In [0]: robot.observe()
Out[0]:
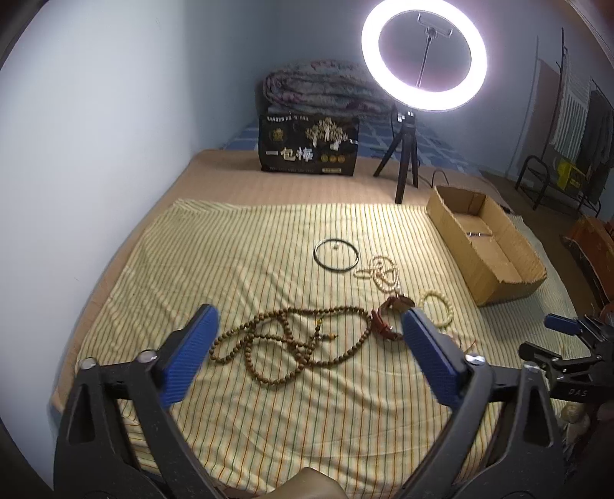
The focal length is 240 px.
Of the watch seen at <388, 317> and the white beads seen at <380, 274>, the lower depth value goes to the watch.
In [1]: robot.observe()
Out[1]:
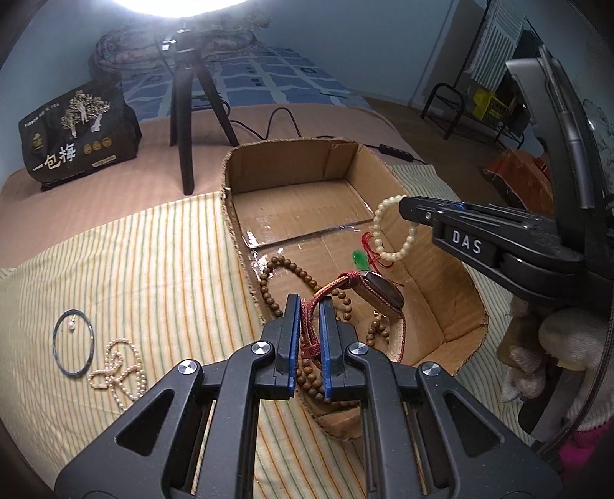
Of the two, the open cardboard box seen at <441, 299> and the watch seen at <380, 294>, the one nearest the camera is the watch.
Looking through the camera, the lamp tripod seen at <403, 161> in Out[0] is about 467 mm away.
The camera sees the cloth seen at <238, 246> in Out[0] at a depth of 367 mm.
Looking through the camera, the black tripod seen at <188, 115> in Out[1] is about 221 mm away.
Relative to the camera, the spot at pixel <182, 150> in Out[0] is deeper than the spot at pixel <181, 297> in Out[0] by 255 mm.
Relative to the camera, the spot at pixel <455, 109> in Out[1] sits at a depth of 1278 mm.
